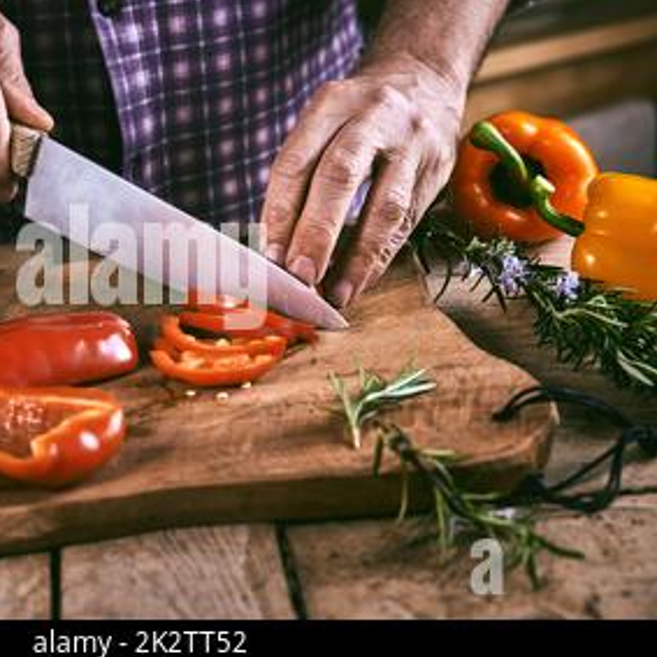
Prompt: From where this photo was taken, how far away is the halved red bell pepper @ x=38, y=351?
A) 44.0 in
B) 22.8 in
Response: A

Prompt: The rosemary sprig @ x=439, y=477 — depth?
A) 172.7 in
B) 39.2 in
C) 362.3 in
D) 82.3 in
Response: B

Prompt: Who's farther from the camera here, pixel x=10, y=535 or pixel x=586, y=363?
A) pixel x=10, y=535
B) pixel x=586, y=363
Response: B

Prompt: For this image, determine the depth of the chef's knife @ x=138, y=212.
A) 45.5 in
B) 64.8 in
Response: A

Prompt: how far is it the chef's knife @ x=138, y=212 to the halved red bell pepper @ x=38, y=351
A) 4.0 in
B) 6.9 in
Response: A

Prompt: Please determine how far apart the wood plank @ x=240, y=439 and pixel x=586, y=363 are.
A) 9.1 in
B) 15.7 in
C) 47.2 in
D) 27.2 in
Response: A

